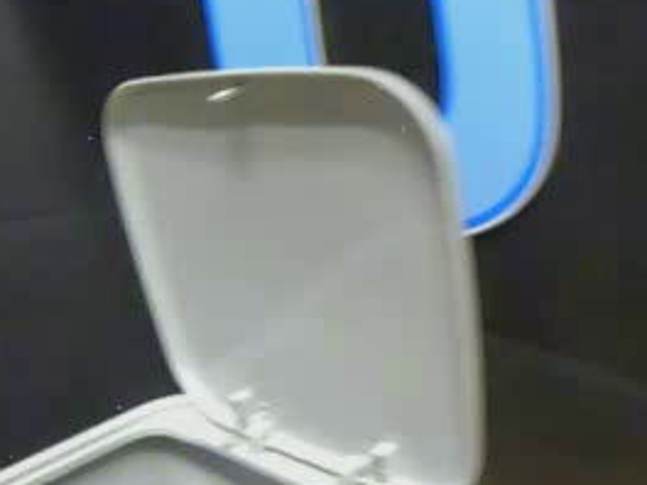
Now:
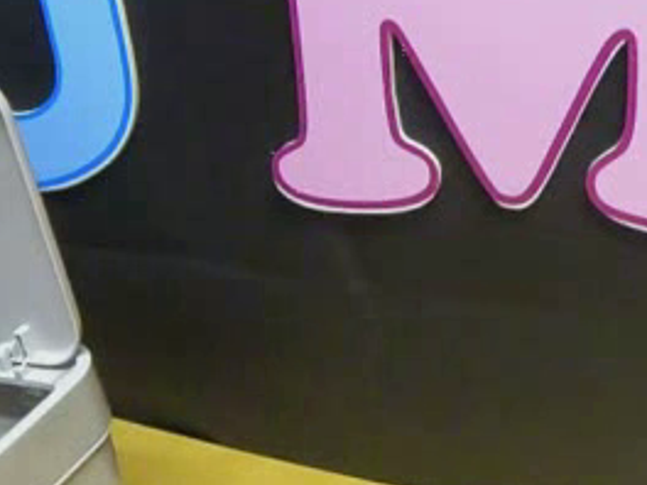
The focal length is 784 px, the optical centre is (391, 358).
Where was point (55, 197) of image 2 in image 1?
hidden
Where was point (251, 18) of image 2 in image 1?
out of view
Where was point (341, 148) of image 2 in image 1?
out of view
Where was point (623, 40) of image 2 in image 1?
out of view
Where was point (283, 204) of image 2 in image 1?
out of view
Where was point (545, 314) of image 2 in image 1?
out of view
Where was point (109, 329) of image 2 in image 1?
hidden
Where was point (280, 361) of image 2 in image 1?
out of view
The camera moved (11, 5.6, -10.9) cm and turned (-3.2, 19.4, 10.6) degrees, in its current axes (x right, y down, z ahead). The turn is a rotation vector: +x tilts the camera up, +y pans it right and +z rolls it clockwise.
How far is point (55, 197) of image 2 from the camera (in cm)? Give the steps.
Match in image 1: hidden, so can't triangulate
Depth by eye: about 61.4 cm
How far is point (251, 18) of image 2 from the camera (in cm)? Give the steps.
Match in image 1: out of view, so can't triangulate
Depth by eye: about 45.3 cm
